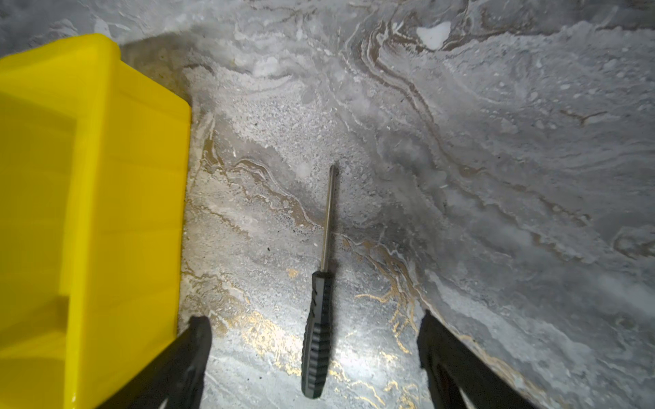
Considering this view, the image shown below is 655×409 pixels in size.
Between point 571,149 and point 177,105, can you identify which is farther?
point 177,105

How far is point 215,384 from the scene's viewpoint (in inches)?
7.39

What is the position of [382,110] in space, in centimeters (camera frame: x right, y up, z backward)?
(4.6, 6.2, -16.6)

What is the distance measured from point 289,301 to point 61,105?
0.971 feet

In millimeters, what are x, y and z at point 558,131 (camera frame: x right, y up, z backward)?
(141, 39, -134)

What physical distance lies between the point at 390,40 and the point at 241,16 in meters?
0.14

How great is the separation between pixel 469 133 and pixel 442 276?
8.8 centimetres

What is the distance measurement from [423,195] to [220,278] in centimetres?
17.1

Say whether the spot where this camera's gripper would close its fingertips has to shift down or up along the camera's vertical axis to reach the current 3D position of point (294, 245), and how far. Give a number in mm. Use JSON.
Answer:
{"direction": "up", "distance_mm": 19}

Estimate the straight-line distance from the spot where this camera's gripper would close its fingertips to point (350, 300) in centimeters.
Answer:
7.2

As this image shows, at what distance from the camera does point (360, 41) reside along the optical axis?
0.18 m

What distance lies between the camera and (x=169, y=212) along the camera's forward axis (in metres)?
0.19

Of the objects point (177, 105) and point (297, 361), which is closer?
point (297, 361)

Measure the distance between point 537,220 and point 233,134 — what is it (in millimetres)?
225

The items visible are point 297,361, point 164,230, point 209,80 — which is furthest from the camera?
point 209,80

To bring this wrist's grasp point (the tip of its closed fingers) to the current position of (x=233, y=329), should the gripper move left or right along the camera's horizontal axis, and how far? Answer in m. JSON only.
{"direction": "left", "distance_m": 0.071}

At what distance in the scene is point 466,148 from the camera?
148 millimetres

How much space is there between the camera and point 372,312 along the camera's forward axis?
15.7 centimetres

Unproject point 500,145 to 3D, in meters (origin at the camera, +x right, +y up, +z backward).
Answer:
(0.113, 0.033, -0.143)

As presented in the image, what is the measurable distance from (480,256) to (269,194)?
0.15 m

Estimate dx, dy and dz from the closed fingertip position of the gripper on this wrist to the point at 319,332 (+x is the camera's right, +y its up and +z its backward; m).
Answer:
(-0.001, -0.030, -0.058)

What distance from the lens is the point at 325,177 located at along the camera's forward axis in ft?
0.57

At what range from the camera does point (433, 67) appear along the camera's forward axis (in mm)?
158

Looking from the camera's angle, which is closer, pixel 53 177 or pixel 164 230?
pixel 164 230

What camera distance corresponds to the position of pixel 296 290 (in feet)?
0.57

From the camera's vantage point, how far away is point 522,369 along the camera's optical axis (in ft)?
0.43

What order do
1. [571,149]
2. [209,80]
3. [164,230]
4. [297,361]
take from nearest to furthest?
[571,149], [297,361], [164,230], [209,80]
